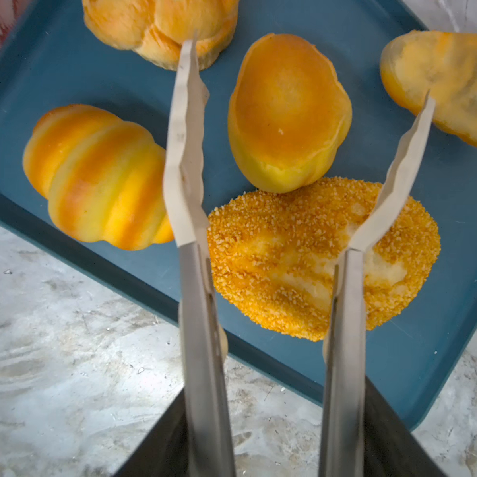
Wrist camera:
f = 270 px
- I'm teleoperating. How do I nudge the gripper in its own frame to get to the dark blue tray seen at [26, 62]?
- Left: 14.7 centimeters, then up: 10.2 centimeters, then forward: 12.6 centimeters
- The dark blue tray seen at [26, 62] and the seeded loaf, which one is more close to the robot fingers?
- The seeded loaf
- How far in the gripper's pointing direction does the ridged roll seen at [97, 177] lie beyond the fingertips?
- 6.7 centimeters
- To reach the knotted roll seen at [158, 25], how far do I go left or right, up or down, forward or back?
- Left: 6.0 centimeters, then up: 11.6 centimeters, then forward: 11.0 centimeters
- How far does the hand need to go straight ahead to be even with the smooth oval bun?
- 9.2 centimeters
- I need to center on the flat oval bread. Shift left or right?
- Right
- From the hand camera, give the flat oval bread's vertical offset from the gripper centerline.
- Up: 8.8 centimeters
